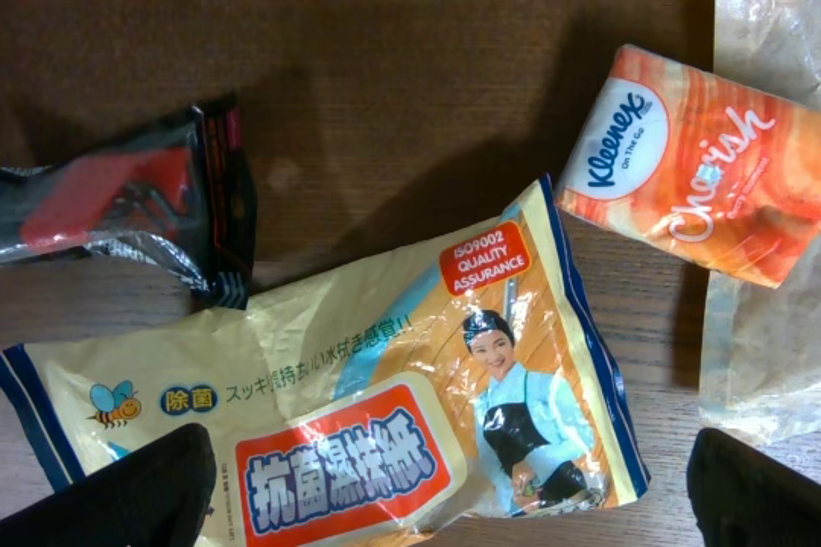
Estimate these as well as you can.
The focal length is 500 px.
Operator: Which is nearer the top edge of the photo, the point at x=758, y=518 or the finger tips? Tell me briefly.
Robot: The finger tips are nearer the top of the photo than the point at x=758, y=518.
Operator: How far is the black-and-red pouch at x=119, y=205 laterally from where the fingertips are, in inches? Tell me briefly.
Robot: About 4.8 in left, I think.
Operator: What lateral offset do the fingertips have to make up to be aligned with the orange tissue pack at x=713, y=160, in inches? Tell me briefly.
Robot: Looks like 3.1 in right.
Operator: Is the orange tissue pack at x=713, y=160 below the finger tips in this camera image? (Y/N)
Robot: N.
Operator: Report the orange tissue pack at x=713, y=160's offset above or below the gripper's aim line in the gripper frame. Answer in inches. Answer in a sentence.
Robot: Shift 1.6 in up.
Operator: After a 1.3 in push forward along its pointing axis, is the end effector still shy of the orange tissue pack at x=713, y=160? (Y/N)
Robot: Y
